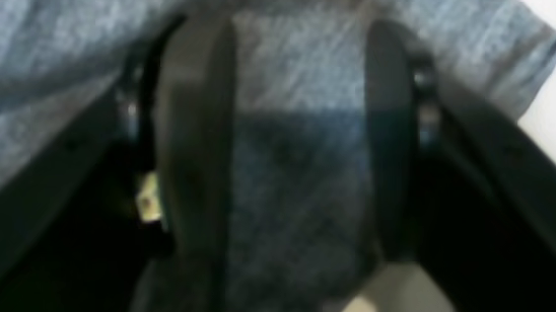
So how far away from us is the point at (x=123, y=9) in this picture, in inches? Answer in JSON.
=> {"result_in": 3.9}
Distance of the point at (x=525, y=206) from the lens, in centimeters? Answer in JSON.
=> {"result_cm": 6.7}
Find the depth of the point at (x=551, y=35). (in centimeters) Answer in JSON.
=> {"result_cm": 10.6}
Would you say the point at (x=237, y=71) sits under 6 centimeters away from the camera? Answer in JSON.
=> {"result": false}
